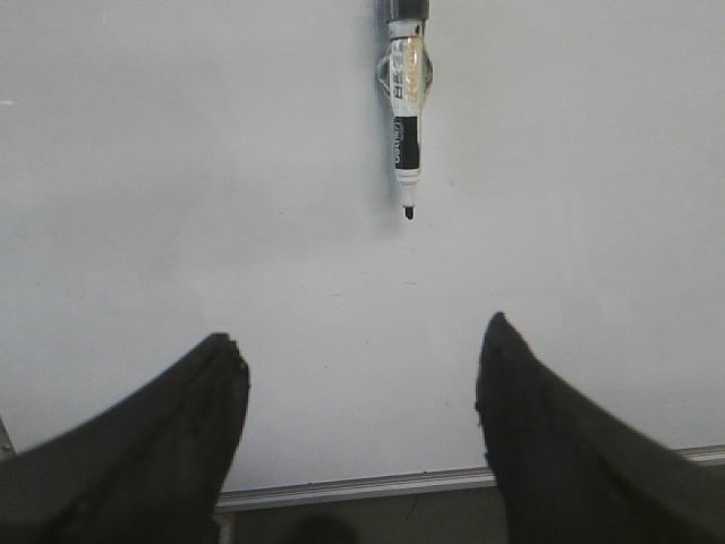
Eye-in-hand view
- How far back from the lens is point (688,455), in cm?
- That's 41.2 cm.
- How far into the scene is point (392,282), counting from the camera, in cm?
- I'd estimate 35.7 cm.
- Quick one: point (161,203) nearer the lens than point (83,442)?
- no
